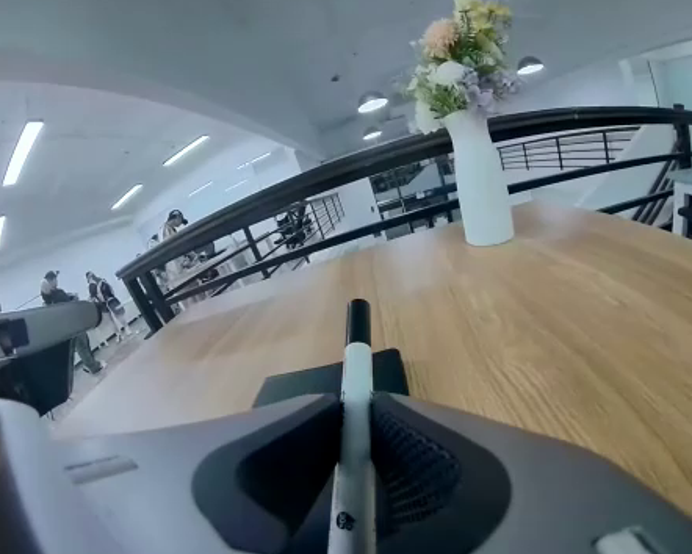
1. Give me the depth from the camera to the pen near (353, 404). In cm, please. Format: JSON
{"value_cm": 10.7}
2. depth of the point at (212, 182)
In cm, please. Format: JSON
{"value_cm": 465.9}
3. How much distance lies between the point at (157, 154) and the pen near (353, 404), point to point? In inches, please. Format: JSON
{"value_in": 223.7}
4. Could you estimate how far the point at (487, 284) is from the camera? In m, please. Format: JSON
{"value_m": 0.280}
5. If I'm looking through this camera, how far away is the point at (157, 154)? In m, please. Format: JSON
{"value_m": 3.664}
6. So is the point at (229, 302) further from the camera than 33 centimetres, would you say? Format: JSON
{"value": true}
